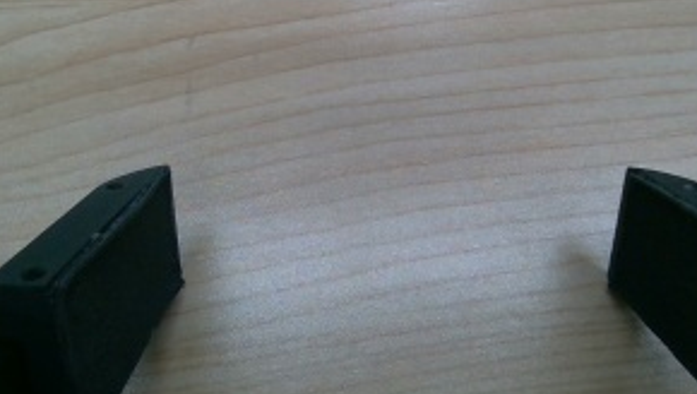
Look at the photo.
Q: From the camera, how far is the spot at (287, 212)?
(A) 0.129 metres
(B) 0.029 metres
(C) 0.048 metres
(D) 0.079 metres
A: (A)
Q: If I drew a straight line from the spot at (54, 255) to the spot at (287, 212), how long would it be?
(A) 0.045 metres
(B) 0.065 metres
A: (B)
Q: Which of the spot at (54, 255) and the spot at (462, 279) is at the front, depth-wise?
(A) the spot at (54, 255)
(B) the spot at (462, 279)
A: (A)
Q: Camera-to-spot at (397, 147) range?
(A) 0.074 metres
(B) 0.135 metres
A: (B)
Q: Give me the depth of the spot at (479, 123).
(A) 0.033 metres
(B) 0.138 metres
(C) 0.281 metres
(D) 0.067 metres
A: (B)
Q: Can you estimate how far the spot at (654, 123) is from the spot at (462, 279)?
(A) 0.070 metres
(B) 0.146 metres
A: (A)
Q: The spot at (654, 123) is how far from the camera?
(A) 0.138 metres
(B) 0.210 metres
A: (A)
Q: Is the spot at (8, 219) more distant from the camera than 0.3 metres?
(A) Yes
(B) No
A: (B)
